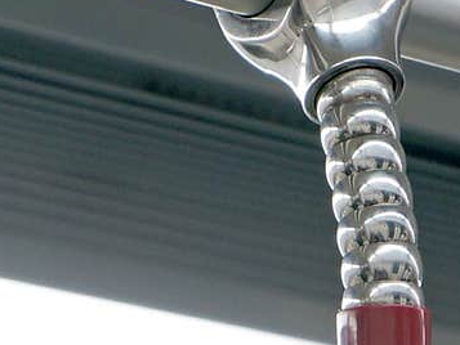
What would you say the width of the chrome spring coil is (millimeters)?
21 mm
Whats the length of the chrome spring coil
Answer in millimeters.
64 mm
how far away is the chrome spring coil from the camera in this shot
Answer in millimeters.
691 mm
